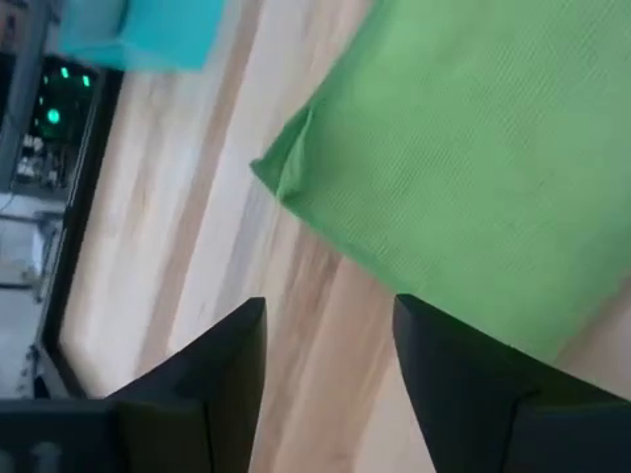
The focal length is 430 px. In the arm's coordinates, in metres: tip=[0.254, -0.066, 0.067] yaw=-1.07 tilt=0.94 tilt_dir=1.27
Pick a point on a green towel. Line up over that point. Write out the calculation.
Green towel: pixel (508, 172)
Going straight down, the gripper lands at: (455, 328)
Error right in the picture ≈ 0.028 m
Error up in the picture ≈ 0.054 m
Picture right, in the arm's axes = (cos(yaw), sin(yaw)) = (cos(-1.07), sin(-1.07)) = (0.480, -0.877)
Picture up, in the arm's axes = (-sin(yaw), cos(yaw)) = (0.877, 0.480)
Move = error right * picture right + error up * picture up = 0.028 * (0.480, -0.877) + 0.054 * (0.877, 0.480) = (0.061, 0.001) m
New position = tip + move = (0.254, -0.066) + (0.061, 0.001) = (0.315, -0.065) m
Distance to move = sqrt(0.061^2 + 0.001^2) = 0.061 m
Lined up to begin with (within 0.02 m)? 0.061 >= 0.02, so no
